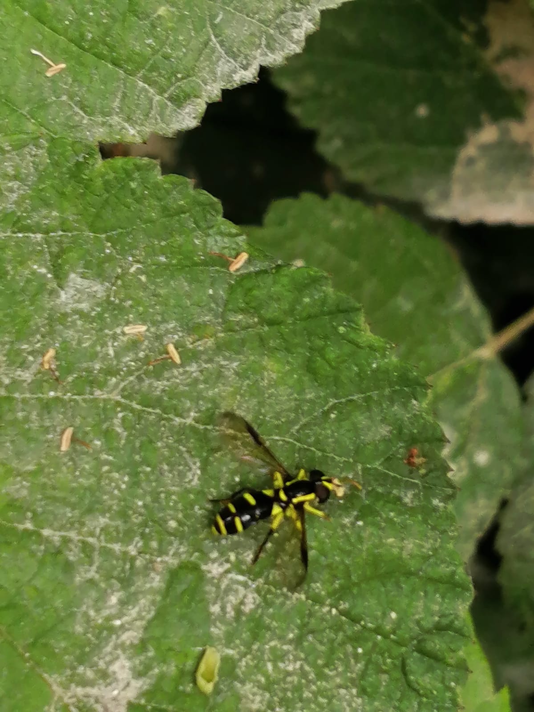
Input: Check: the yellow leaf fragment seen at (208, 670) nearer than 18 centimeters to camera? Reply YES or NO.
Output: YES
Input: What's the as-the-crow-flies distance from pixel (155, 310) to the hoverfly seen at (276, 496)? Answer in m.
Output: 0.019 meters
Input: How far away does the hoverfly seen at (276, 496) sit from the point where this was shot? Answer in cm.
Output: 8.7 centimeters
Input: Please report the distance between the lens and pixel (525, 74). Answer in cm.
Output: 12.9 centimeters
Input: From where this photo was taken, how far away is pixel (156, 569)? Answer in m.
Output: 0.084 meters
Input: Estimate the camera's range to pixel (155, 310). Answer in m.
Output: 0.086 meters
